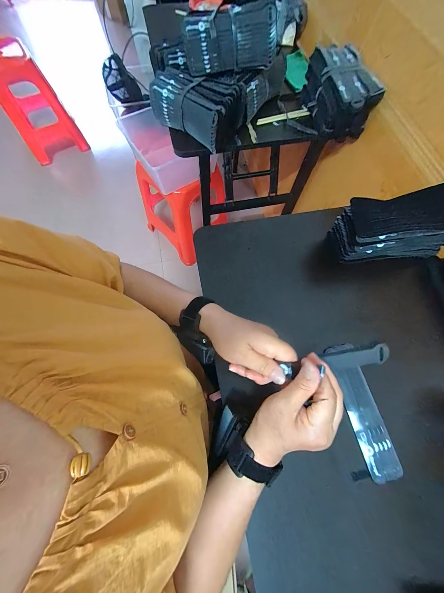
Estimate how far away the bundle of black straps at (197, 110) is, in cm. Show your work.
Endpoints: (151, 106), (245, 106)
Real size ≈ 24.0 cm
Apparent size = 245 - 151 = 94 px
Focal length ≈ 220 px
Distance = focal length * real size / apparent size = 220 * 24.0 / 94 = 56.2 cm
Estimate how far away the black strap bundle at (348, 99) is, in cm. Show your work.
Endpoints: (343, 45), (343, 141)
Real size ≈ 24.8 cm
Apparent size = 141 - 45 = 96 px
Distance = focal length * real size / apparent size = 220 * 24.8 / 96 = 56.8 cm
